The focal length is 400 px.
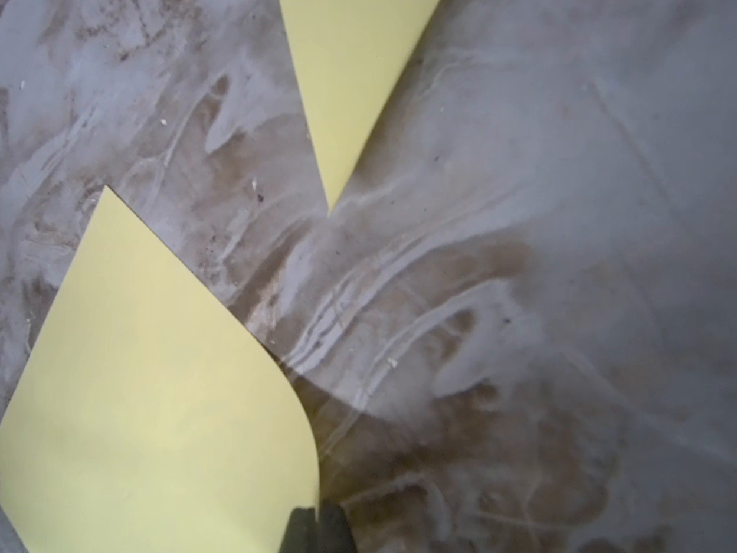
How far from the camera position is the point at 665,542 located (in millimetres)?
88

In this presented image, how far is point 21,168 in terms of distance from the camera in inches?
5.70

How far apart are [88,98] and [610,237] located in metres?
0.165

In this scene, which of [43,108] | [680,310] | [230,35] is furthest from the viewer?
[43,108]

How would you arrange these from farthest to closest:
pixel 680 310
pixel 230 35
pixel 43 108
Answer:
1. pixel 43 108
2. pixel 230 35
3. pixel 680 310

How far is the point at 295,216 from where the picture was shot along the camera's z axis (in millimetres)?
111

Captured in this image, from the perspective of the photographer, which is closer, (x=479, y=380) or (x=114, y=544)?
(x=479, y=380)

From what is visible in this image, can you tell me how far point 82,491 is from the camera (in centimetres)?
13.6

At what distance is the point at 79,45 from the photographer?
0.135 metres

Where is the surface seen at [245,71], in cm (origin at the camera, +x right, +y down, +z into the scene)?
(-3.7, -5.6, 11.6)

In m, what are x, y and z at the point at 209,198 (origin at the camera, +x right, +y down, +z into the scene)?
(-0.050, -0.023, 0.120)

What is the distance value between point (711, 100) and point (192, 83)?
12.8 cm

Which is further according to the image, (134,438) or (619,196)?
(134,438)

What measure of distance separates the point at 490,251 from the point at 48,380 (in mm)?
168

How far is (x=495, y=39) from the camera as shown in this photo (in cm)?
9.8

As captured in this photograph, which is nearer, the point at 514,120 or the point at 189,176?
the point at 514,120

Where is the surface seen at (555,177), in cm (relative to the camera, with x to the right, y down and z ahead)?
(4.0, -2.0, 9.4)

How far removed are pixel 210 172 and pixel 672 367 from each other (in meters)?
0.124

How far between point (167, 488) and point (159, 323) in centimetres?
5.3

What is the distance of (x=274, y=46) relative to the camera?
11.3cm

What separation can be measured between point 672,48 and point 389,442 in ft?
0.326

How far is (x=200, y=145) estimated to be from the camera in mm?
120

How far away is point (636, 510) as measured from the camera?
89mm
